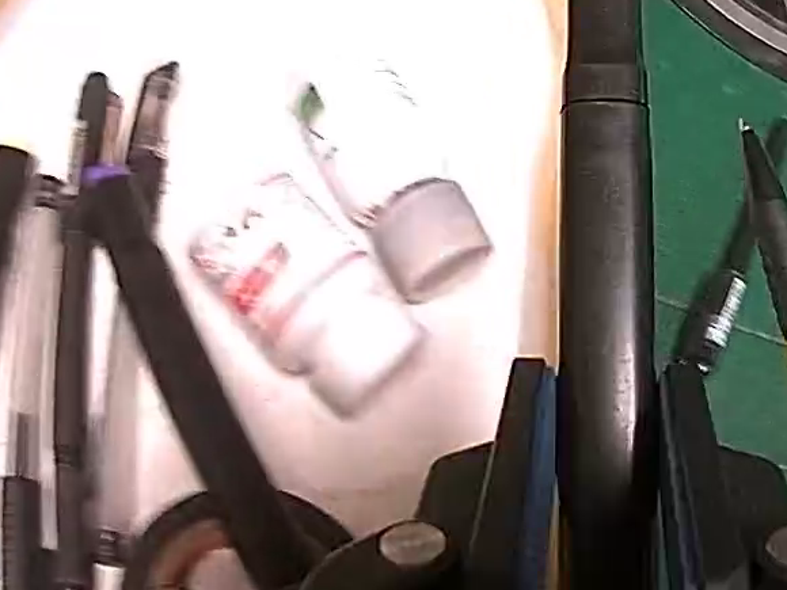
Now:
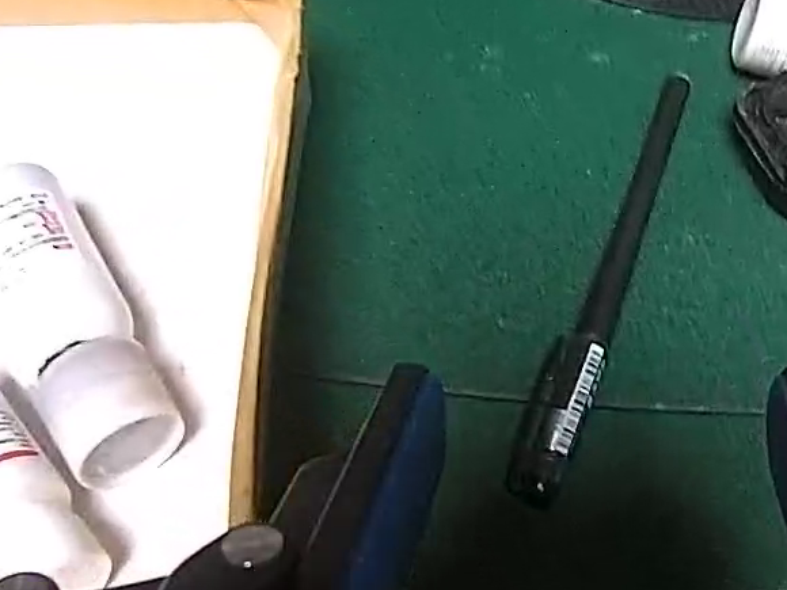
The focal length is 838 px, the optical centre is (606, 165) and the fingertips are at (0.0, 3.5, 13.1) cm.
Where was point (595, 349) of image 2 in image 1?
[738, 282]
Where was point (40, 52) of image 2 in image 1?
out of view
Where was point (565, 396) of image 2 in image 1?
[718, 308]
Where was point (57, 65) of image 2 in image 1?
out of view
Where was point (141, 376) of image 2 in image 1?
[471, 217]
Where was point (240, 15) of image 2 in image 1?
out of view
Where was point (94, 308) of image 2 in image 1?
[430, 161]
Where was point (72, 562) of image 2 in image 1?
[409, 350]
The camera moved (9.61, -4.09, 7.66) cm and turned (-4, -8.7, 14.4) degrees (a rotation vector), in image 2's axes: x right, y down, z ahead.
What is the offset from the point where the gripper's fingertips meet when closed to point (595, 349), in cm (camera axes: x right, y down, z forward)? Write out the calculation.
Match in image 1: (738, 282)
Lens distortion: small
Without the rotation = (738, 282) rotated by (4, 8.7, -14.4) degrees = (889, 173)
Parallax in x = 889 − 595 = 294 px
Pixels from centre = 889 − 606 = 283 px
Depth = (focal length × move right − pixels from centre × move ahead) ÷ parallax = (838 × 9.61 − 283 × 7.66) ÷ 294 = (8053.18 − 2167.78) ÷ 294 = 5885.4 ÷ 294 = 20.0 cm
Right of the camera = (x − centre x) × depth ÷ focal length = (595 − 606) × 20.0 ÷ 838 = -0.3 cm
Down from the camera = (y − centre y) × depth ÷ focal length = (349 − 165) × 20.0 ÷ 838 = 4.4 cm
Offset = (right, down, depth) − fingertips = (-0.3, 4.4, 20.0) − (0.0, 3.5, 13.1) = (-0.3, 0.9, 6.9) cm
Between the fingers? no
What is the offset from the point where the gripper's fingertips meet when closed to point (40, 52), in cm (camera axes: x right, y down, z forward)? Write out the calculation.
Match in image 1: out of view, so can't triangulate
Depth ≈ 20.1 cm
Right of the camera ≈ -16.4 cm
Down from the camera ≈ -3.3 cm
Offset = (right, down, depth) − fingertips = (-16.4, -3.3, 20.1) − (0.0, 3.5, 13.1) = (-16.4, -6.8, 7.0) cm
Between the fingers? no
